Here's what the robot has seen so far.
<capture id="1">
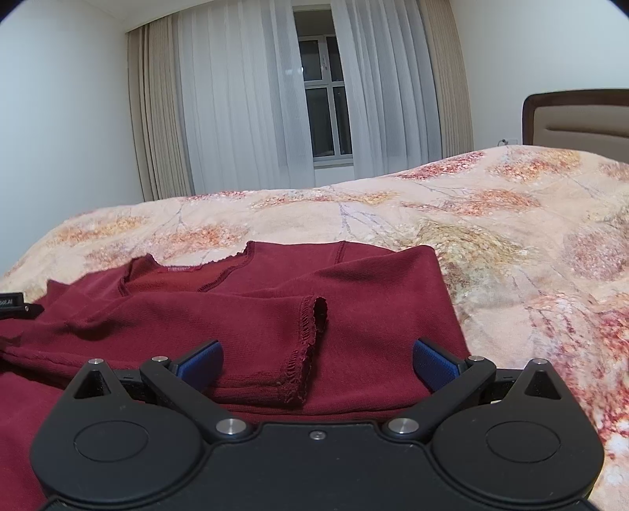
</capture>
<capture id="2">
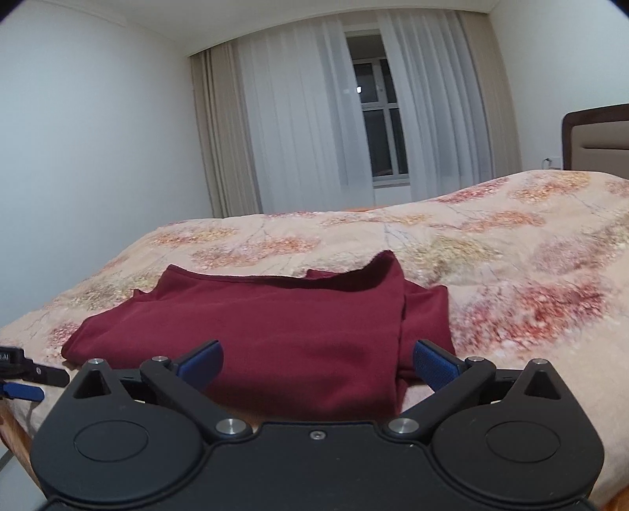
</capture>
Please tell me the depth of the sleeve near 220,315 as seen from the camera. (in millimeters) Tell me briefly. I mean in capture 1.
197 mm, roughly.

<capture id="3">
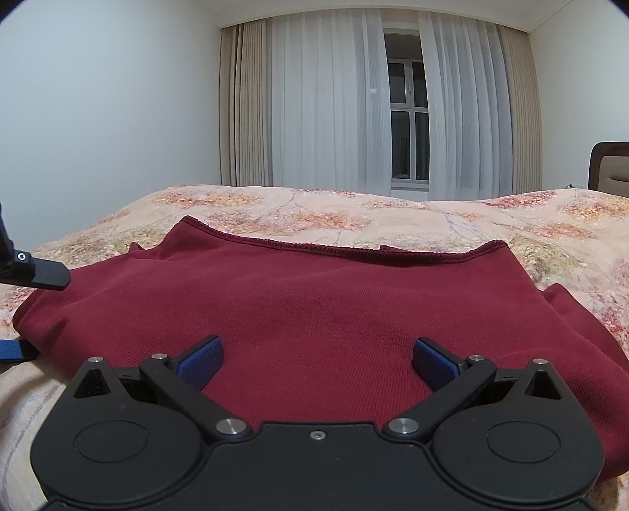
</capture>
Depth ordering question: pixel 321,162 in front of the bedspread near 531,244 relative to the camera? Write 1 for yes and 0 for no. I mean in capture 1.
0

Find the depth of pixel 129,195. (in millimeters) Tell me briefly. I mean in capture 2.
That's 1794 mm.

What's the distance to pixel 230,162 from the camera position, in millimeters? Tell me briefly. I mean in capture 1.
Roughly 2499 mm.

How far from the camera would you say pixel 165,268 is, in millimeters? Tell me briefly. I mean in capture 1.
It's 334 mm away.

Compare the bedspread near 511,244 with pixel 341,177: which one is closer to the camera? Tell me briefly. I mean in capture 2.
Looks like the bedspread near 511,244.

